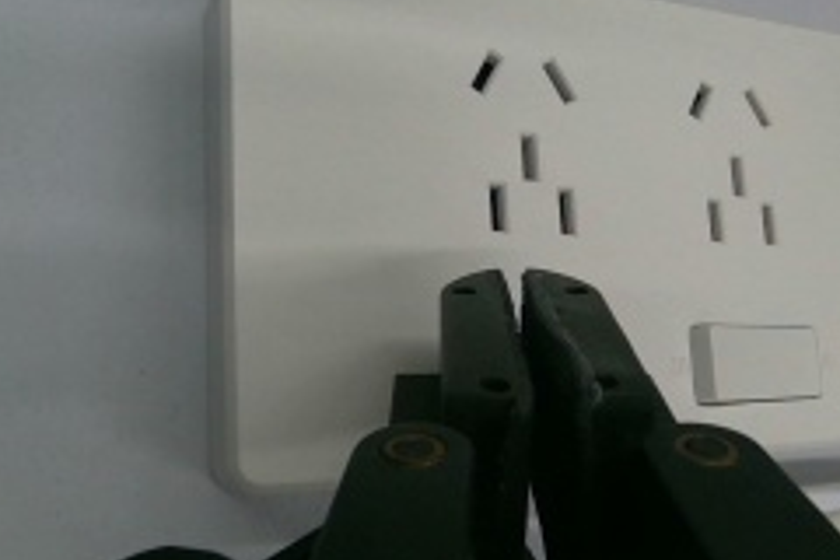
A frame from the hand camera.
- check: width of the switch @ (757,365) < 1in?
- Yes.
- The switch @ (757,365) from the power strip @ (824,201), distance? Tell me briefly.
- Just about 1.6in.
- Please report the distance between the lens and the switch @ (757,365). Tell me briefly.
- The depth is 5.4in.
